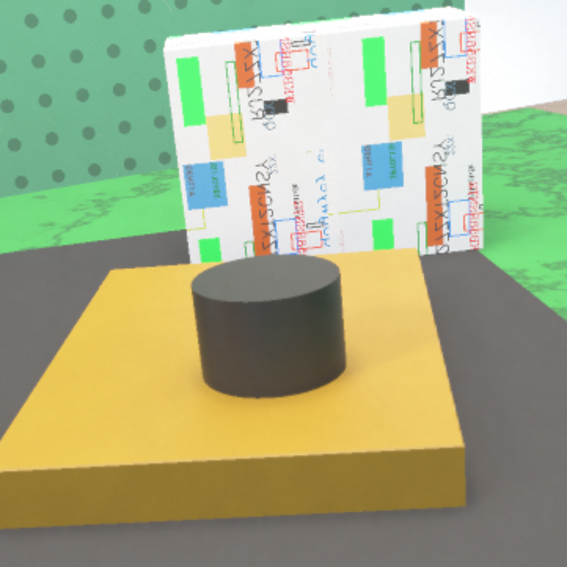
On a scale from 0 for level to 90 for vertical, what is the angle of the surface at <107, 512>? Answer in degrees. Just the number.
90
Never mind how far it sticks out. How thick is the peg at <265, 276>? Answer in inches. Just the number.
2
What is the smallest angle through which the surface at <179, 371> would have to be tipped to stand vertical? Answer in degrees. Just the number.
90
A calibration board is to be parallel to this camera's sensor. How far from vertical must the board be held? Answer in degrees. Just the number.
18
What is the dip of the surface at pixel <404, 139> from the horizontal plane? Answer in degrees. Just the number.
90
